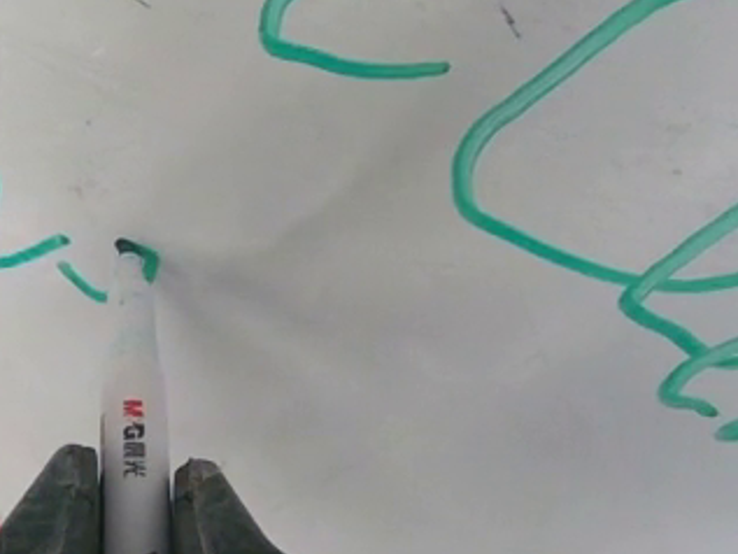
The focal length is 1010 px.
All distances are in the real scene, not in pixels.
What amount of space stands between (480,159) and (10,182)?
0.285ft

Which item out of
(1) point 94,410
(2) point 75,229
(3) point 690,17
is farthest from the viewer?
(1) point 94,410

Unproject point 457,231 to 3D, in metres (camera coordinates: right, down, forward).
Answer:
(0.013, -0.007, 0.159)

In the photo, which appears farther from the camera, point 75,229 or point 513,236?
point 75,229

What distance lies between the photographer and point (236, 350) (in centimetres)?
19.3

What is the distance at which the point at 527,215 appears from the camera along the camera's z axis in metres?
0.15

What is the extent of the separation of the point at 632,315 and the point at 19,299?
4.67 inches

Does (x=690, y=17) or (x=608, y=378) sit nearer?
(x=690, y=17)

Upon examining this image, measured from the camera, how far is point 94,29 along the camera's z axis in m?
0.15

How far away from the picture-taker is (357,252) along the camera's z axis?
0.550 feet

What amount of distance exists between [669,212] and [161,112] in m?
0.08

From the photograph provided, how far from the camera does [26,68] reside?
0.531 feet

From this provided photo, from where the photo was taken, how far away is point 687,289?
0.507ft

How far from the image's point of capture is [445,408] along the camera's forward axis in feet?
0.61

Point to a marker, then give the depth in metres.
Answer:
(133, 399), 0.146 metres

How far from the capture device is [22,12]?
6.09 inches

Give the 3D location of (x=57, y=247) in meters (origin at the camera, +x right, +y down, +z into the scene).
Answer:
(-0.060, -0.006, 0.189)

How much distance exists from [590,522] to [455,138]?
0.08 metres
